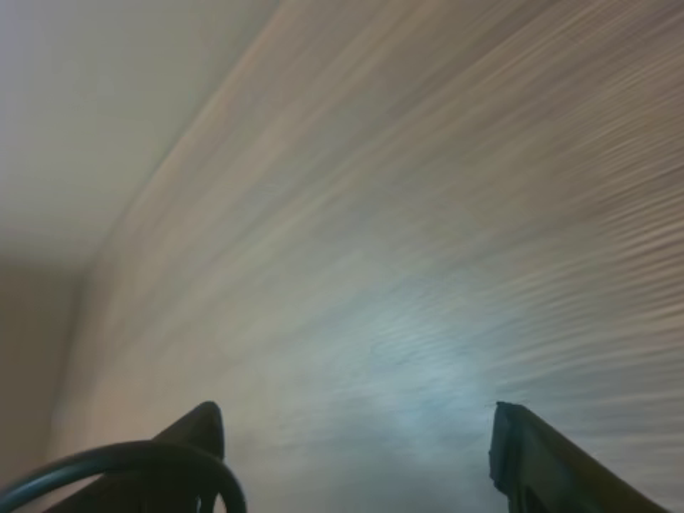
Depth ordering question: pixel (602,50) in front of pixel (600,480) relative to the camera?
No.
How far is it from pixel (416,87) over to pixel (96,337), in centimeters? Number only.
65.5
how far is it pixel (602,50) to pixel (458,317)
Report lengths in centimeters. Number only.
11.8
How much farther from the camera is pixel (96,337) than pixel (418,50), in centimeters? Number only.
45.5
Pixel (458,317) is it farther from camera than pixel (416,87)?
No.
